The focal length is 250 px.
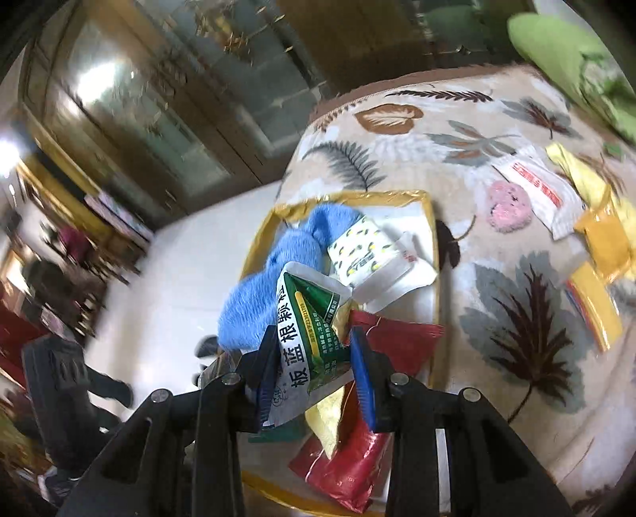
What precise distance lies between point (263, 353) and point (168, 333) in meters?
1.29

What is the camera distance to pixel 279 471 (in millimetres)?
164

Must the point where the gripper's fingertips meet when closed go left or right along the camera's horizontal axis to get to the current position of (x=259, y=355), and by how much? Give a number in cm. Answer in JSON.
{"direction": "left", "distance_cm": 2.3}

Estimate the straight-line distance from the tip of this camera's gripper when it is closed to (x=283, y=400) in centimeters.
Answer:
4.2

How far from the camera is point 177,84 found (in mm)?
797

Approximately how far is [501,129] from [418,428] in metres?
0.40

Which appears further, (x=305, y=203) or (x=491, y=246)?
(x=305, y=203)

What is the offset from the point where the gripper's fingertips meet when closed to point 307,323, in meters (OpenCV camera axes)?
(-0.005, -0.012, -0.020)

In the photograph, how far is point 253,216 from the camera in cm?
121.8

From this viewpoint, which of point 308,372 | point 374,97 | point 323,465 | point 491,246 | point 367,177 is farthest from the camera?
point 374,97

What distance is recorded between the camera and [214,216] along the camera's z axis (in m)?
1.47

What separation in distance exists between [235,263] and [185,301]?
1.236ft

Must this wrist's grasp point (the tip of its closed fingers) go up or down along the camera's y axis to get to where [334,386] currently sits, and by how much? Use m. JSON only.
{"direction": "down", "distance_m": 0.021}

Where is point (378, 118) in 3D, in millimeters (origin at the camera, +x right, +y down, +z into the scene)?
(114, -273, 373)

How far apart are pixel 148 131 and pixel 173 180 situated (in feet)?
1.42

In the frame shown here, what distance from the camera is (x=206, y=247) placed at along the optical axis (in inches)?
51.71

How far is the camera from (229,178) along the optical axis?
135.3 cm

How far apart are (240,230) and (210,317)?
1.547 ft

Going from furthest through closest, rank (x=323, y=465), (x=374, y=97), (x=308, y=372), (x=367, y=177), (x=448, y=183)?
(x=374, y=97) → (x=367, y=177) → (x=448, y=183) → (x=323, y=465) → (x=308, y=372)

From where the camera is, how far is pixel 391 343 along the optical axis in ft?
0.52

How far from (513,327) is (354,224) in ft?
0.57

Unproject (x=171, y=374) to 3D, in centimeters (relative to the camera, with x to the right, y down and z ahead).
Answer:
(-67.4, 49.4, 92.9)

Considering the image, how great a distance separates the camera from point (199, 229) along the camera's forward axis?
1.49 meters

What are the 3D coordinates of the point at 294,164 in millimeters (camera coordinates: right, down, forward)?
(-41, -205, 448)

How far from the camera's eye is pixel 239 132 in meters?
1.06

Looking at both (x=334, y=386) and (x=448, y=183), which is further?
(x=448, y=183)
